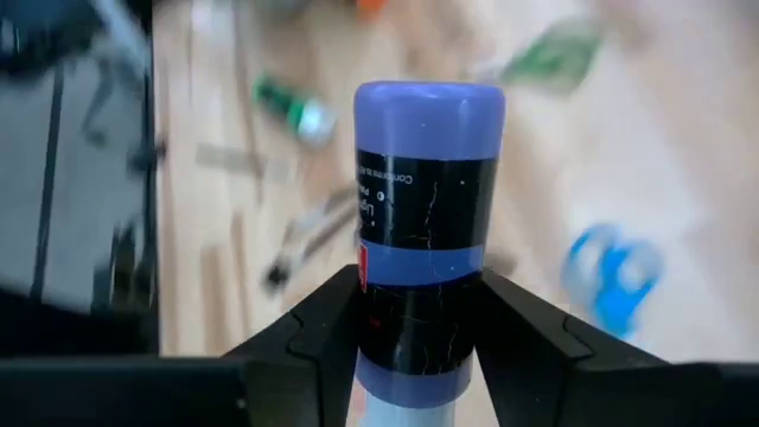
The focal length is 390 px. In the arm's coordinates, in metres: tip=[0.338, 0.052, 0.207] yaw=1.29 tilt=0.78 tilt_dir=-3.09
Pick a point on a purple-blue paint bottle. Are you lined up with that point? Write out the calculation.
Purple-blue paint bottle: at (423, 189)
Going straight down, the gripper lands at: (416, 280)
Error right in the image: about 0.011 m
Error up in the image: about 0.010 m
Image right, in the arm's axes = (cos(yaw), sin(yaw)) = (cos(1.29), sin(1.29)) = (0.277, 0.961)
Image up, in the arm's axes = (-sin(yaw), cos(yaw)) = (-0.961, 0.277)
Move = error right * image right + error up * image up = 0.011 * (0.277, 0.961) + 0.010 * (-0.961, 0.277) = (-0.007, 0.013) m
Goal = tip + move = (0.338, 0.052) + (-0.007, 0.013) = (0.331, 0.065) m
Length of the move = sqrt((-0.007)^2 + 0.013^2) = 0.015 m
Lined up (within 0.02 m)? 0.015 < 0.02, so yes
